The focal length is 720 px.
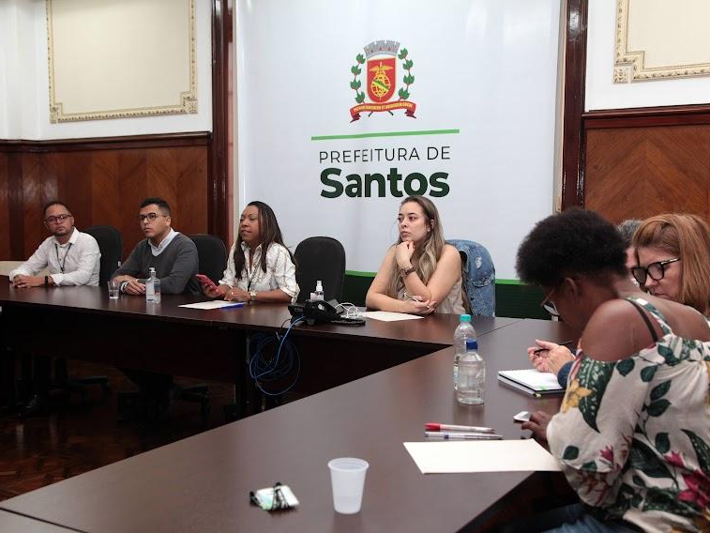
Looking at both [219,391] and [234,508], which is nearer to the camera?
[234,508]

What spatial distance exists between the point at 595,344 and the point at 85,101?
6.00 meters

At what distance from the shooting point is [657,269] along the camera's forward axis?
1893 millimetres

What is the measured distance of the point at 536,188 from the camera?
4607mm

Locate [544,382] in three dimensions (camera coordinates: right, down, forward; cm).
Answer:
(54, 33, 205)

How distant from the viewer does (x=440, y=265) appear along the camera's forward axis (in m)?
3.55

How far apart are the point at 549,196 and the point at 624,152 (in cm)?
51

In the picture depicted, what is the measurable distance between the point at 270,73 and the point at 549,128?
218cm

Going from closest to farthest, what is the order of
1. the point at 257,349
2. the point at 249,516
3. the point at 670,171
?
1. the point at 249,516
2. the point at 257,349
3. the point at 670,171

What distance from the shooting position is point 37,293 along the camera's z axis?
4.30m

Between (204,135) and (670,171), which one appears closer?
(670,171)

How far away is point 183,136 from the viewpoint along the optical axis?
5.87 meters

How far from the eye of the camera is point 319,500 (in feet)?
4.06

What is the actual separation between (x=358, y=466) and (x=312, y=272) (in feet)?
10.1

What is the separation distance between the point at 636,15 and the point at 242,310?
2906mm

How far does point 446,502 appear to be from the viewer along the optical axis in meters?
1.25

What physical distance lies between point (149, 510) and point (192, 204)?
16.2ft

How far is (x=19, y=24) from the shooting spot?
20.9ft

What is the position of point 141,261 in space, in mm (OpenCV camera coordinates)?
(-1395, -34, 4656)

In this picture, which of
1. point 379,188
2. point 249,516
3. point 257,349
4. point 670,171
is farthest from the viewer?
point 379,188

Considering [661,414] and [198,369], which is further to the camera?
[198,369]

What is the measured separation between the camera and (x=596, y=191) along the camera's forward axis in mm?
4516

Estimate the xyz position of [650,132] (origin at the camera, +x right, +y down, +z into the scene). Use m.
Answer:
(1.78, -0.81, 4.36)
